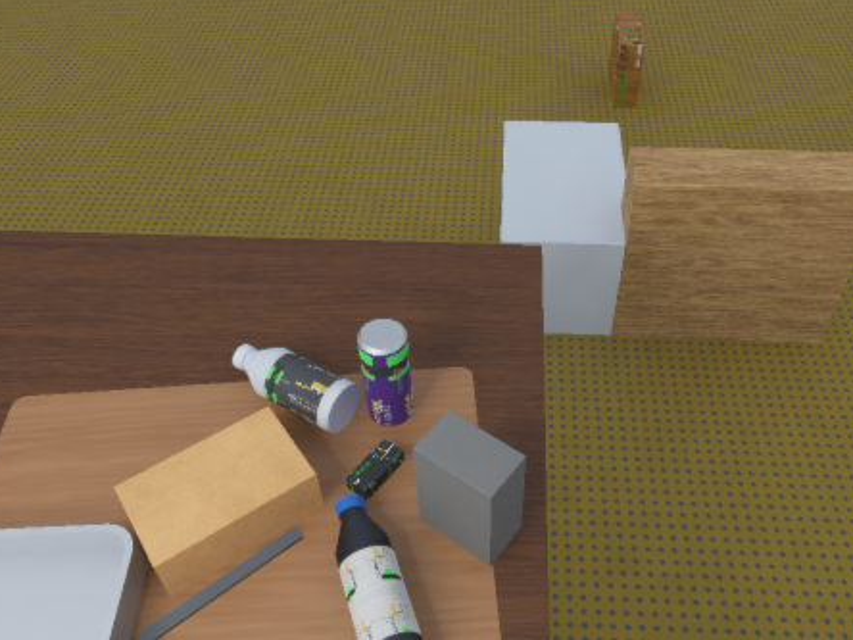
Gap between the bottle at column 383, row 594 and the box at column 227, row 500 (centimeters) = 2.4
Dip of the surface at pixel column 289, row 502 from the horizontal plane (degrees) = 89
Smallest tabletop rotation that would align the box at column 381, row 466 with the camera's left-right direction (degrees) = 51
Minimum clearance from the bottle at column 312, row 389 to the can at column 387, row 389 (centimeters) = 0.8
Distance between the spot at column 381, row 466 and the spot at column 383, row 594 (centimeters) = 16.7
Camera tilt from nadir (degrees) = 44
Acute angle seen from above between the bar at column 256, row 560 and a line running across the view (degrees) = 38
